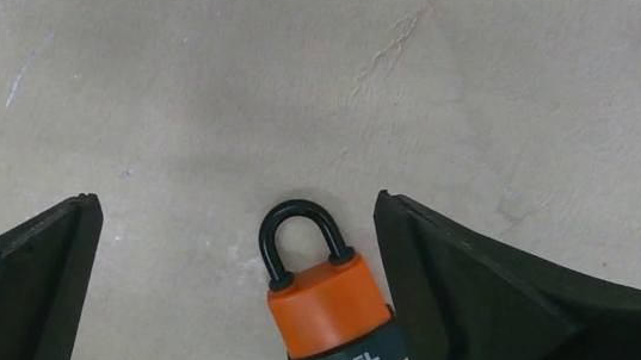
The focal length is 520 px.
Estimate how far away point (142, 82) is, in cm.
20.7
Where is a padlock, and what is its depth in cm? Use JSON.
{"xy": [341, 334], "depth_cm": 19.5}
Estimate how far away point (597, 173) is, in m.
0.208
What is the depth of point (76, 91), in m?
0.208
